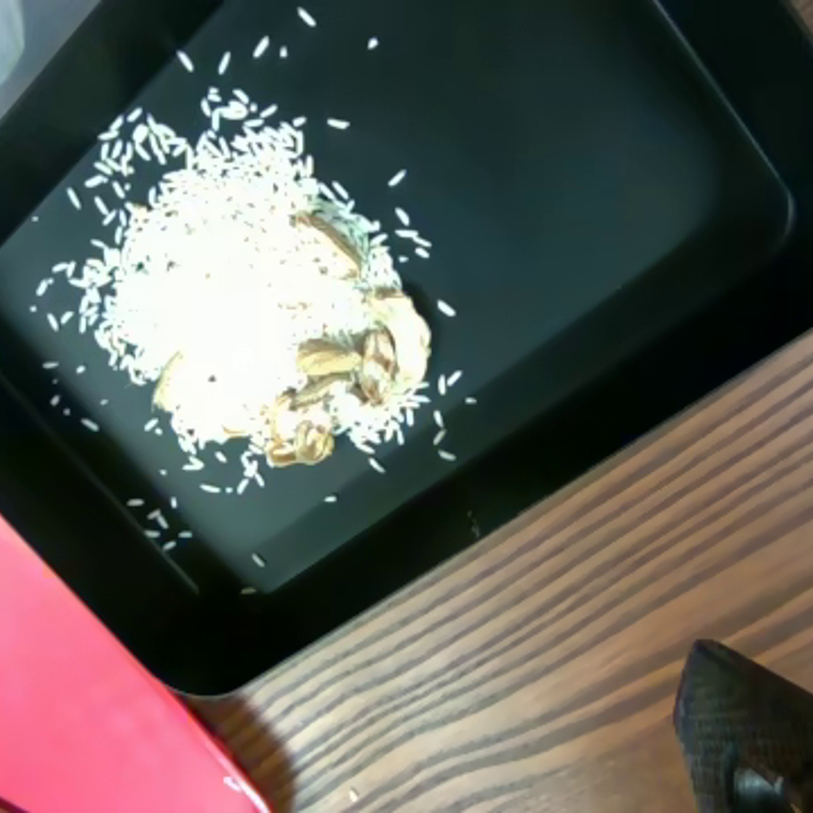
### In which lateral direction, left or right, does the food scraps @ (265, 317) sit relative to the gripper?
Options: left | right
left

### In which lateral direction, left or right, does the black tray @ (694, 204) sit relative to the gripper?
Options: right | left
right

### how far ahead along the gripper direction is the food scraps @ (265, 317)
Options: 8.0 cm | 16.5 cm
16.5 cm

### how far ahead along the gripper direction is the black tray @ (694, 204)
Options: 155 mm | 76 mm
155 mm

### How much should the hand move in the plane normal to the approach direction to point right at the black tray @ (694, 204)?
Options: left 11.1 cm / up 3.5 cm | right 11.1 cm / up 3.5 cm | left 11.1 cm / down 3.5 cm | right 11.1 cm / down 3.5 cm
right 11.1 cm / up 3.5 cm

